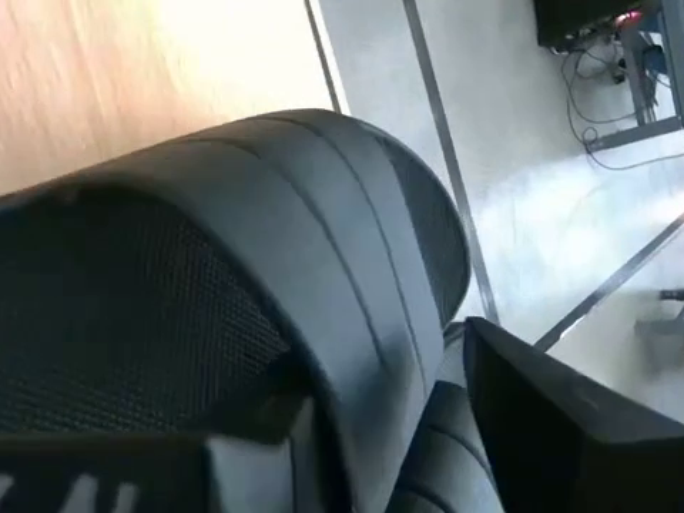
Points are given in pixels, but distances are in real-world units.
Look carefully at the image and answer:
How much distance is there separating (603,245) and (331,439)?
9.701ft

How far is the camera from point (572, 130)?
247.8 cm

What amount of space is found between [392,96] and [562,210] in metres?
1.226

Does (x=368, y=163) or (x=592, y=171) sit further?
(x=592, y=171)

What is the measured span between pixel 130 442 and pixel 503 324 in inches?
78.71

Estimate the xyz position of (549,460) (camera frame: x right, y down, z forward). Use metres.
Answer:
(0.030, 0.030, 0.065)

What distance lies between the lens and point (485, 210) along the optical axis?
188.0 centimetres

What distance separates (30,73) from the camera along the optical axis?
117 mm

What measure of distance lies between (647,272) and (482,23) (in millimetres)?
2036

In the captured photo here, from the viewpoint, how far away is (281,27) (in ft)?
0.543

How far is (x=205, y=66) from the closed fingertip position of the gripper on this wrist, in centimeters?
10.5

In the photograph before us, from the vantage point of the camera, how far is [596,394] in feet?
0.218

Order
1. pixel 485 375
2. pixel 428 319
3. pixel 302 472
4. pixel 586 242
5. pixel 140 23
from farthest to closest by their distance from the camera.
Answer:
1. pixel 586 242
2. pixel 140 23
3. pixel 428 319
4. pixel 485 375
5. pixel 302 472

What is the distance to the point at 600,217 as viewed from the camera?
2610 millimetres

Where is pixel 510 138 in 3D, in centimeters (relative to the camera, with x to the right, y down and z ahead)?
(77.3, -53.7, 206.1)

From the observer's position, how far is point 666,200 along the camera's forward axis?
3400 mm

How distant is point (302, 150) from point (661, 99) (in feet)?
10.434

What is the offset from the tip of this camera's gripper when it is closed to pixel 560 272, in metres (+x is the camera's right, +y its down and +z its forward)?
(1.082, 0.064, 2.140)

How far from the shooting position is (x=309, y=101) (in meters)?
0.171

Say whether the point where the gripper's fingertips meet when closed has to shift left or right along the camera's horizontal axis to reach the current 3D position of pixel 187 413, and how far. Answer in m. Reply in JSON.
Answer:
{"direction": "left", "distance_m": 0.049}

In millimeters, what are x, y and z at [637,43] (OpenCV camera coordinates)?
(1635, -1179, 2435)

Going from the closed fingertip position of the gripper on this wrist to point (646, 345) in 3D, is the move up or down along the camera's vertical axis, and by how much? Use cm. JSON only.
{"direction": "down", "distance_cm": 55.2}

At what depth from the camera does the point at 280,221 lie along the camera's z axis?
81 millimetres

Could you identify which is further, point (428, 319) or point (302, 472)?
point (428, 319)

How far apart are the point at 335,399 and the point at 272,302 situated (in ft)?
0.066

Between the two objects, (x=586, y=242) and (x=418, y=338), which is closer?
(x=418, y=338)

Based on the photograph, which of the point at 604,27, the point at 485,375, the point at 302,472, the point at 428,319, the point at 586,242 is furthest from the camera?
the point at 586,242
